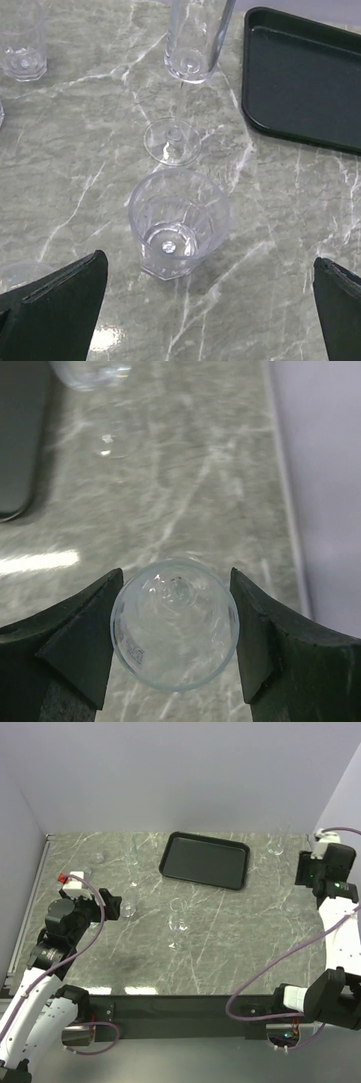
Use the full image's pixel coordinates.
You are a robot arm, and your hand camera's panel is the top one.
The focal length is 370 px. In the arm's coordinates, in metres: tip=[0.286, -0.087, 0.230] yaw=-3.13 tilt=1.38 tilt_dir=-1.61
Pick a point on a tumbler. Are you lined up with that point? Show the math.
Tumbler: at (178, 221)
Where the gripper would land if lowered vertically: (156, 346)
Gap right in the image ~ 0.010 m
Gap up in the image ~ 0.129 m
Image right, in the arm's axes = (cos(yaw), sin(yaw)) = (cos(-3.13), sin(-3.13)) = (-1.000, -0.012)
Image up, in the arm's axes = (-sin(yaw), cos(yaw)) = (0.012, -1.000)
Move = gap right * image right + gap up * image up = 0.010 * (-1.000, -0.012) + 0.129 * (0.012, -1.000) = (-0.008, -0.129) m
New position = tip + move = (0.286, -0.087) + (-0.008, -0.129) = (0.278, -0.216) m
Length of the move = sqrt((-0.008)**2 + (-0.129)**2) = 0.129 m
Lined up (within 0.02 m)? 0.129 >= 0.02, so no
